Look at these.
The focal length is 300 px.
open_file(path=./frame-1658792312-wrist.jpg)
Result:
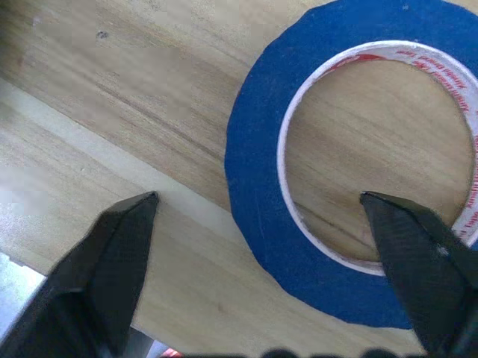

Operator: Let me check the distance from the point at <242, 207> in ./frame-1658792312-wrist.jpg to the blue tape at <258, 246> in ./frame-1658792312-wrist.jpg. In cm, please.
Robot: ~1.5 centimetres.
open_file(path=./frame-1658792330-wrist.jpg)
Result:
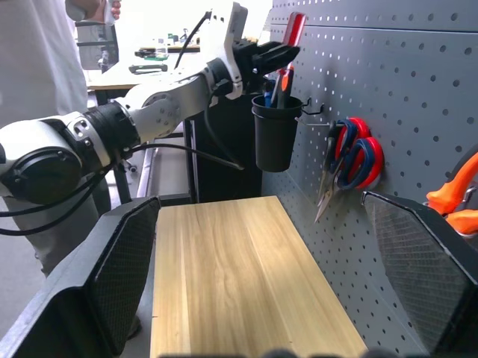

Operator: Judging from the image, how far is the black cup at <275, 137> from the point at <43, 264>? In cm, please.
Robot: ~73.9 centimetres.
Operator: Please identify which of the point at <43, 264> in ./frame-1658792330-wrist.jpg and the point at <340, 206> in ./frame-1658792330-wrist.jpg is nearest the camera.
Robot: The point at <340, 206> in ./frame-1658792330-wrist.jpg.
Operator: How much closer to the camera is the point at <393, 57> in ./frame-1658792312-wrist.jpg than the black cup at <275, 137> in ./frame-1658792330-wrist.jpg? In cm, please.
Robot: 35.4 centimetres.
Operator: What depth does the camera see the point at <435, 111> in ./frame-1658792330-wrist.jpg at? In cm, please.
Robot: ~24.5 centimetres.
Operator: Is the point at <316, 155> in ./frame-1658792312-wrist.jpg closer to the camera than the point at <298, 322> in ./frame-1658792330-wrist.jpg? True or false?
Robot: True.
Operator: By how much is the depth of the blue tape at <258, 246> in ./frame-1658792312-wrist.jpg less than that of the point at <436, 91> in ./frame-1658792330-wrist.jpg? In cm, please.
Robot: 14.0 centimetres.
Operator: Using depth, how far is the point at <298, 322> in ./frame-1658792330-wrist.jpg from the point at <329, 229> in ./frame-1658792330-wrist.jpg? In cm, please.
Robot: ~14.4 centimetres.
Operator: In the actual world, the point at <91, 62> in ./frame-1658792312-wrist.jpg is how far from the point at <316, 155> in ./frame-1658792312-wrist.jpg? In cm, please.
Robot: ~8.9 centimetres.
